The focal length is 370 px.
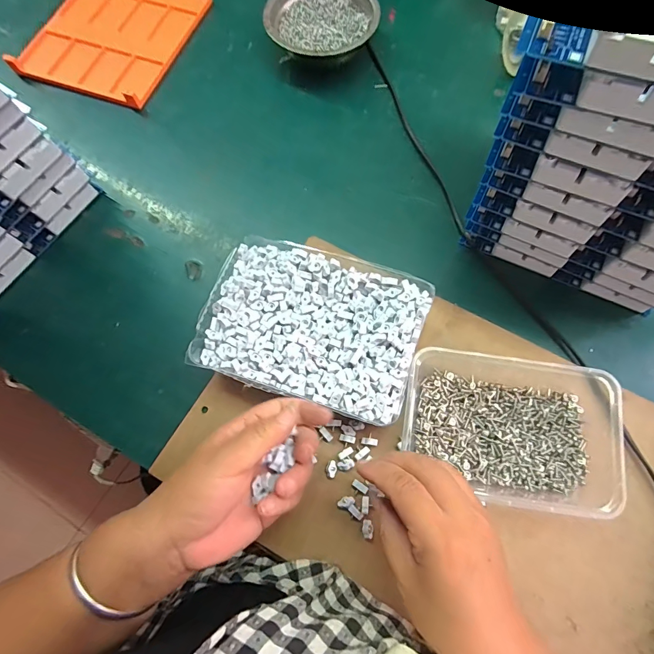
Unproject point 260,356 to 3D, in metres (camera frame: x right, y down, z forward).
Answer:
(-0.052, 0.025, 0.308)

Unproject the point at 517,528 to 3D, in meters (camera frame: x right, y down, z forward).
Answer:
(0.155, 0.163, 0.275)

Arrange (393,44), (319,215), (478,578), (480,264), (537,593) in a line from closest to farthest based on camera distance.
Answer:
(478,578) < (537,593) < (480,264) < (319,215) < (393,44)

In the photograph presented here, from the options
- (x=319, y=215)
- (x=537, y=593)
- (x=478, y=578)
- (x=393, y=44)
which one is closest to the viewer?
(x=478, y=578)

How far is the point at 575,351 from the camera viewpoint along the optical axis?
328 mm

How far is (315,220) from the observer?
41.0 centimetres

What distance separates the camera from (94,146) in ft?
1.538

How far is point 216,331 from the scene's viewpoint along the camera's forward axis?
322 millimetres

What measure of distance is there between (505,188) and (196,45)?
0.439m

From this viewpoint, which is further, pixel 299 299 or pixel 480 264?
pixel 480 264

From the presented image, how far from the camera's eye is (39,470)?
1.394m

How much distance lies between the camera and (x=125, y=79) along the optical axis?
499mm

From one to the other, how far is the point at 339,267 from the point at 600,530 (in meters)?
0.303

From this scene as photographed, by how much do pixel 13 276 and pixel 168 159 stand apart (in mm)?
197

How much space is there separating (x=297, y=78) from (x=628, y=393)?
1.618ft

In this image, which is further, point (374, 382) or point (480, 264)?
point (480, 264)

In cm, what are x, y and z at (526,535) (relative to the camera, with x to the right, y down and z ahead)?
(16.1, 16.8, 27.3)

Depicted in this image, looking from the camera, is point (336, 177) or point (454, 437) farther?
point (336, 177)

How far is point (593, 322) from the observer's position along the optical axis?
339 mm

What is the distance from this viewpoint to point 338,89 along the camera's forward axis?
1.547 feet

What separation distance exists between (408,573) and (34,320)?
16.31 inches

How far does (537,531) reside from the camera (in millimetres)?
274

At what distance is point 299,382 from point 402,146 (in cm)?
29.5
